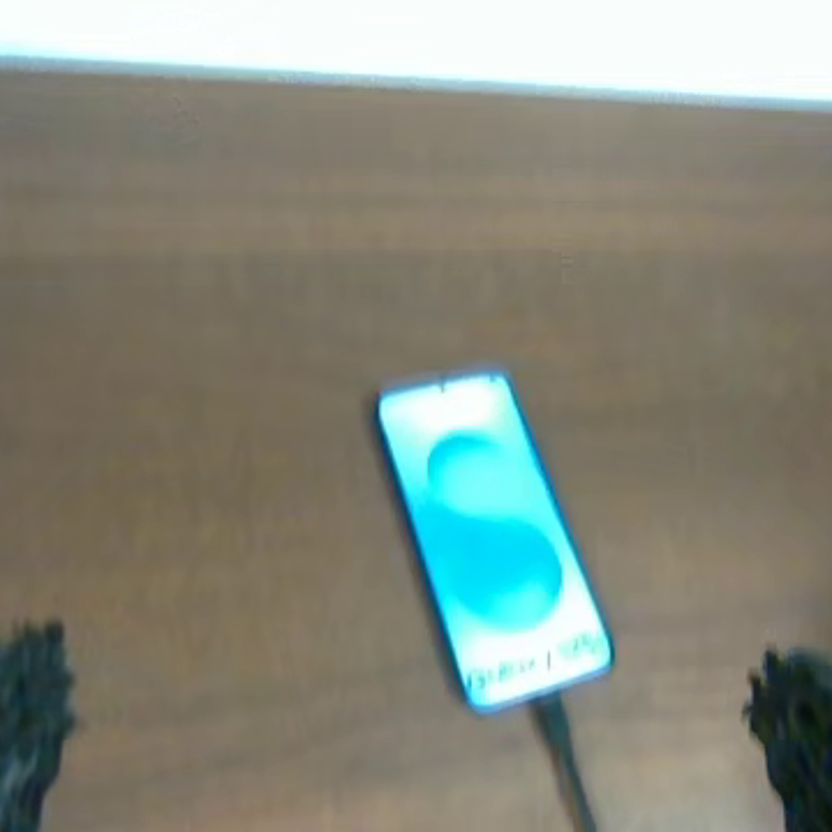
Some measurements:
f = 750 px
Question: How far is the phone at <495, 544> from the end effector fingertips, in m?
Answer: 0.269 m

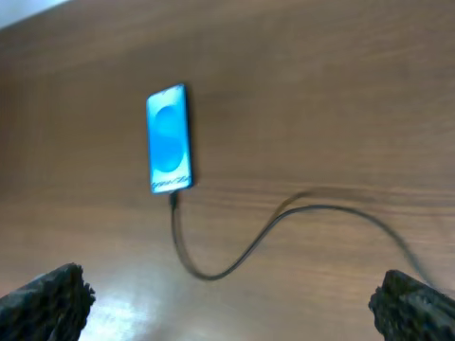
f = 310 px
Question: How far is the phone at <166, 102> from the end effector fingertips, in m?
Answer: 0.417 m

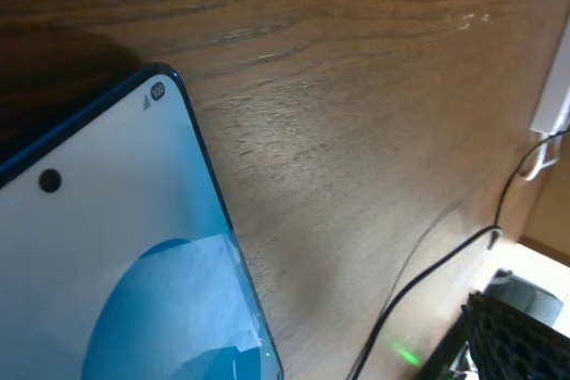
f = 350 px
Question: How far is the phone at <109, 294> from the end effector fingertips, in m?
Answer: 0.048 m

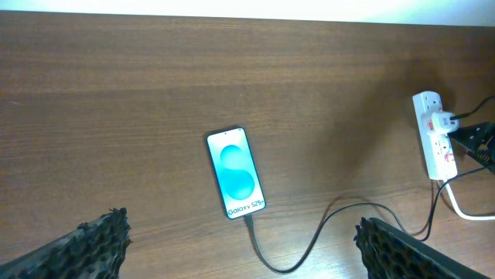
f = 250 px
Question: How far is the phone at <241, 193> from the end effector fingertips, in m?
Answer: 0.371 m

